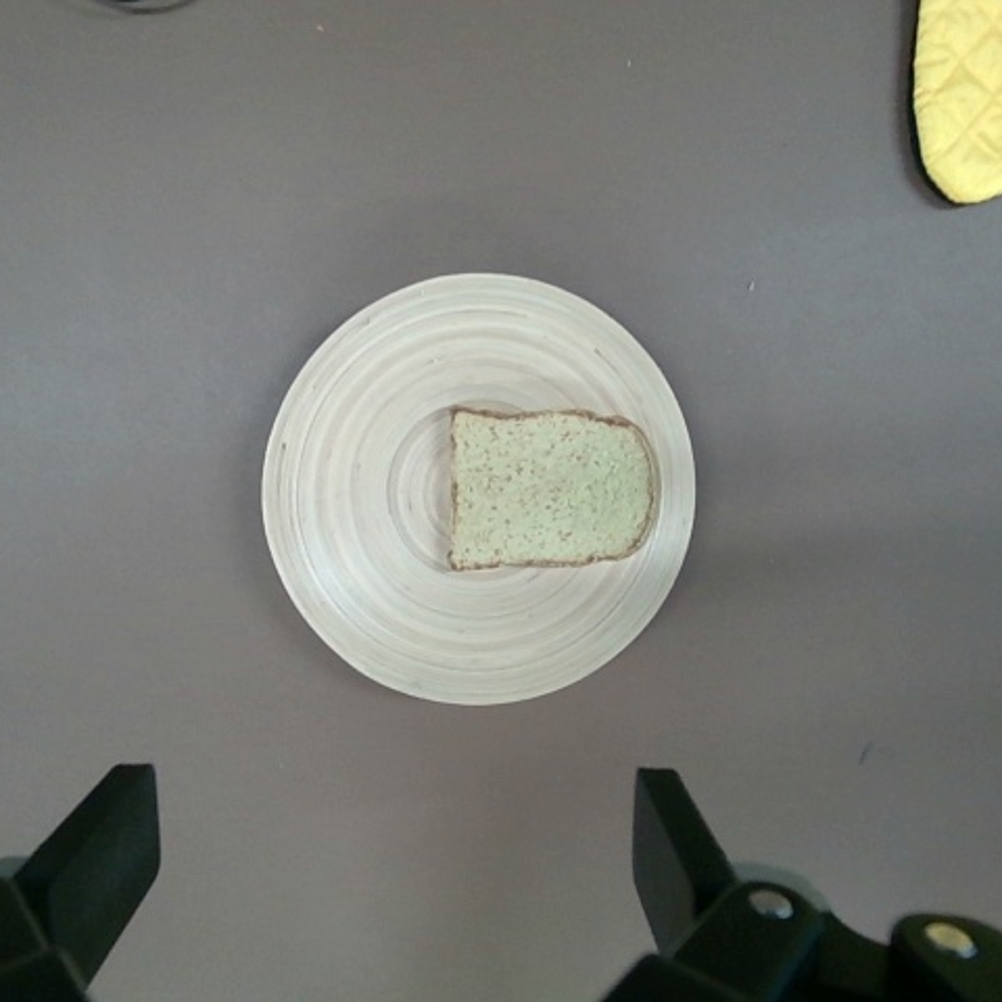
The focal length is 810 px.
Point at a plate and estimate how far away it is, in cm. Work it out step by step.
Position in the image: (497, 343)
Edges: (264, 488), (694, 488)
Span in pixels = 694 - 264 = 430 px
True span ≈ 30.7 cm
Distance from the camera = focal length · true span / span in pixels = 810 · 30.7 / 430 = 57.8 cm
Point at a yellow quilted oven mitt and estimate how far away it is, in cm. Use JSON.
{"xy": [986, 53], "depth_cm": 56.4}
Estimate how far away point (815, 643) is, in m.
0.630
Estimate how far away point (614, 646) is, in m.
0.595
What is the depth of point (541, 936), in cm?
64.9
